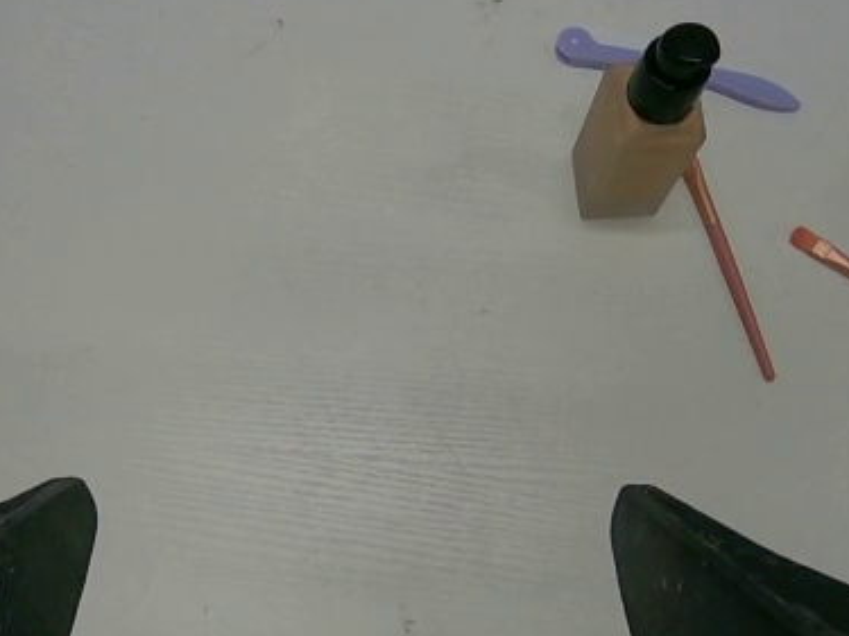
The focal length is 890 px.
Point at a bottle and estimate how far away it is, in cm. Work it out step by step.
Location: (644, 134)
Endpoints: (592, 101), (701, 145)
Apparent size = √((701 - 592)² + (145 - 101)²) = 118 px
Physical size ≈ 4.1 cm
Depth = focal length · physical size / apparent size = 890 · 4.1 / 118 = 30.9 cm
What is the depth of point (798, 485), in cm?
33.3
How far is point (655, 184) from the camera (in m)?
0.326
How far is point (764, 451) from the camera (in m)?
0.336
